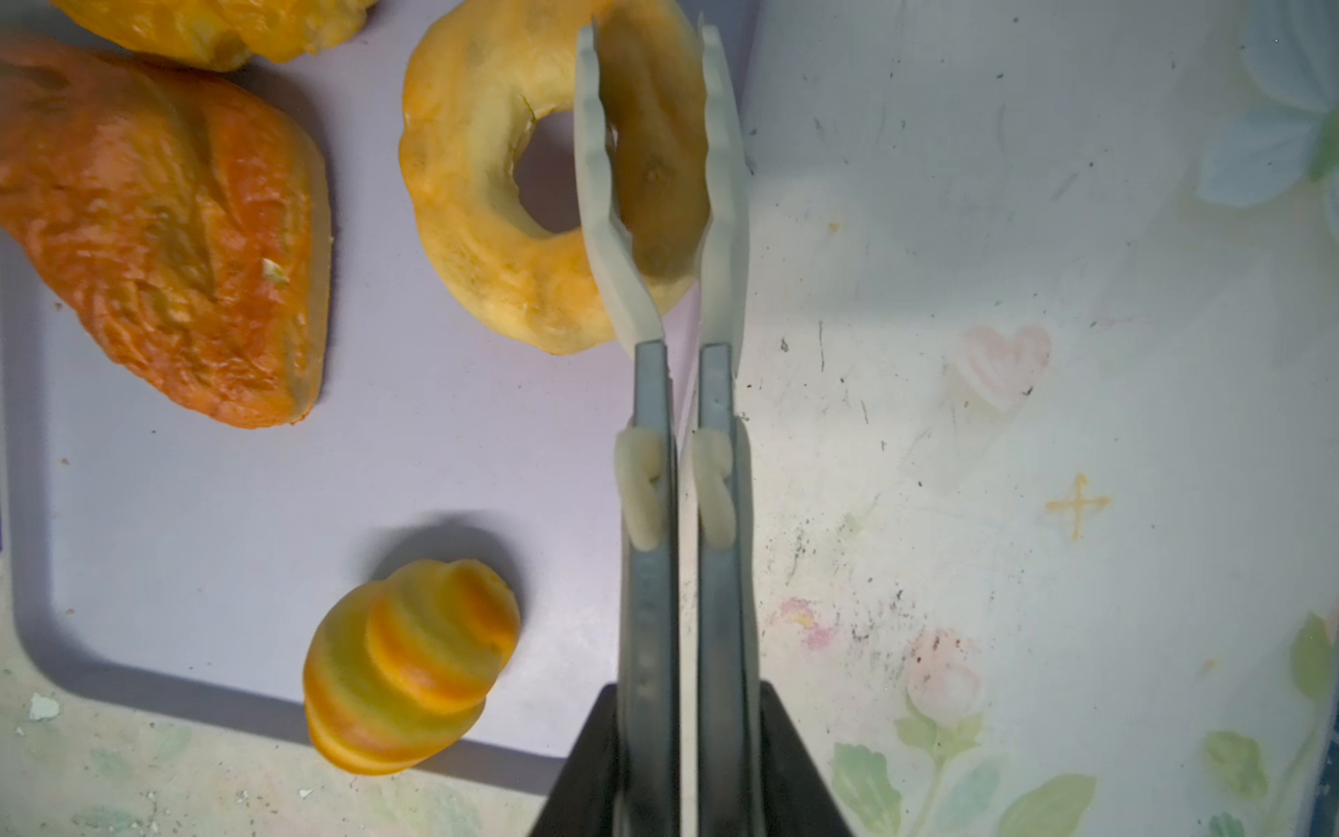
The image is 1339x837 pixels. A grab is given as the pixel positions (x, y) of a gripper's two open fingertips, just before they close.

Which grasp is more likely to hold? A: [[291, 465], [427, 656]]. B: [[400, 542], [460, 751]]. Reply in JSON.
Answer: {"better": "B", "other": "finger_hits_object"}

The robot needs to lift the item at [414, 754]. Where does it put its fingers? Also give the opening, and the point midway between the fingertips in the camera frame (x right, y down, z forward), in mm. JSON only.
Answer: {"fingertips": [[406, 541], [450, 753]], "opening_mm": 87, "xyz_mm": [-102, 80, 189]}

